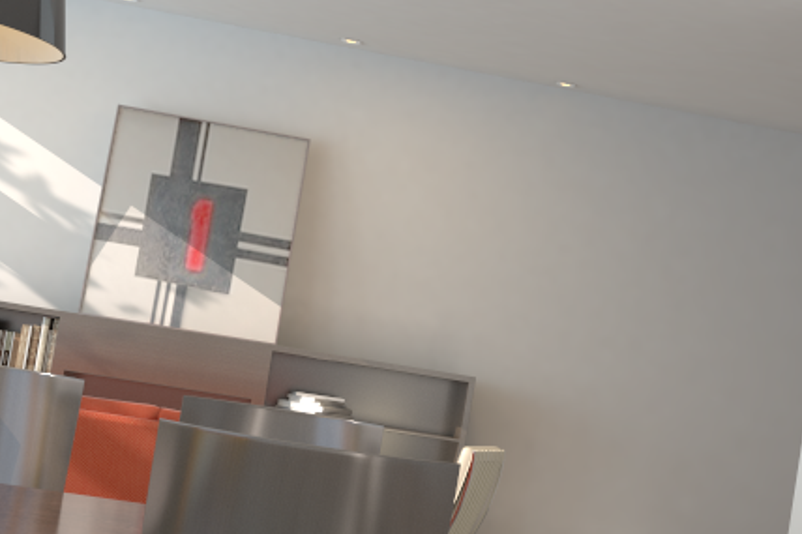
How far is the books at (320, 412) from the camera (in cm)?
1022.1
